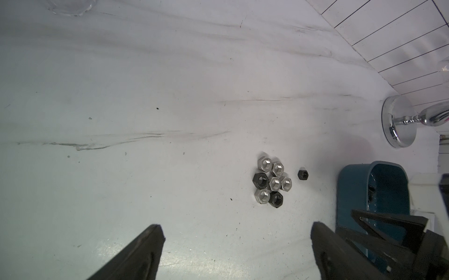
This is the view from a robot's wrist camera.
In gripper-forward terms, how far away is the black nut located at <261, 178> from the tips?
15.7 centimetres
Am I to the right of the black nut located at <261, 178>, meaning I should slide left?
no
Distance from the jaw tips to the shiny hexagonal nut located at <262, 195> along the approach axis?
14.4 centimetres
Is the shiny hexagonal nut located at <262, 195> leftwards compared to the claw?
no
